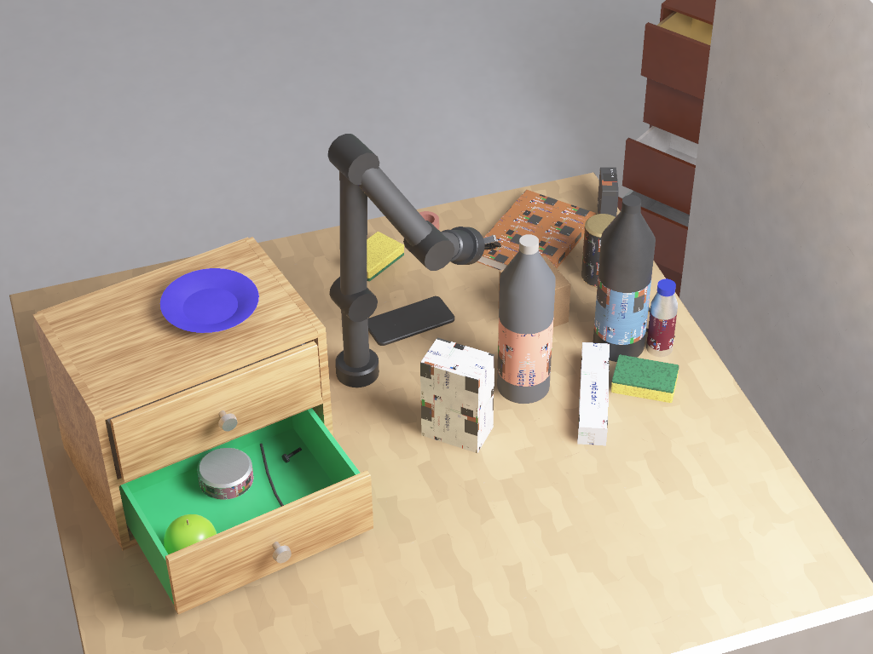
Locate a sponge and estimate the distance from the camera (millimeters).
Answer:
[382,254], 2922 millimeters

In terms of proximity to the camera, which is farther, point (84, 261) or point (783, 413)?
point (84, 261)

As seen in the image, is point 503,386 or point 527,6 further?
point 527,6

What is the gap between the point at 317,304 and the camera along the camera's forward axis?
9.380 ft

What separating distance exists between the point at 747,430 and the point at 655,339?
0.744 ft

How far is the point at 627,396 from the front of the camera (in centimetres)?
268.1

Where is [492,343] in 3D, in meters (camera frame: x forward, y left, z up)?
(2.779, -0.096, -0.029)

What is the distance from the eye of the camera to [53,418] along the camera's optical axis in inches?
104.43

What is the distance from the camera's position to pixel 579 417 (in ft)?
8.492

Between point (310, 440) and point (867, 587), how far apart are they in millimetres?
873

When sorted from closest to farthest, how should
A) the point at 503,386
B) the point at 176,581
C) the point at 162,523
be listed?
the point at 176,581
the point at 162,523
the point at 503,386

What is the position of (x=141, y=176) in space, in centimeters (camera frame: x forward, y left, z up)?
(468.3, 85.6, 43.6)

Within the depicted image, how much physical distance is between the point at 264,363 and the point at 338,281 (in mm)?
297

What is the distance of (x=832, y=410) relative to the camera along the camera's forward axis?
2.894m

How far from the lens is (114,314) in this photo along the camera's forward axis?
7.906ft

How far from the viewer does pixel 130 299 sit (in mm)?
2435

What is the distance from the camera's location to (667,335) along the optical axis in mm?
2718

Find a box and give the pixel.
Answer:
(457, 394)

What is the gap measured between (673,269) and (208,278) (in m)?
1.898
